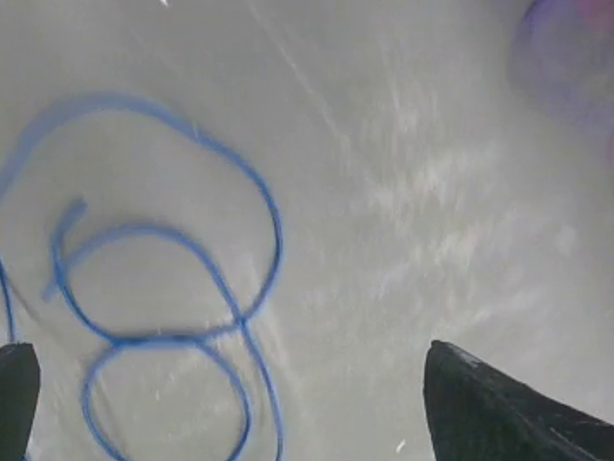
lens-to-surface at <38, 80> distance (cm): 24.3
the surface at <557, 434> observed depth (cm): 9.5
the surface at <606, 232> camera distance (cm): 29.9
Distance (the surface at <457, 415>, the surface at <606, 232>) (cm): 19.9
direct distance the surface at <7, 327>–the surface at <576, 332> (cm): 24.1
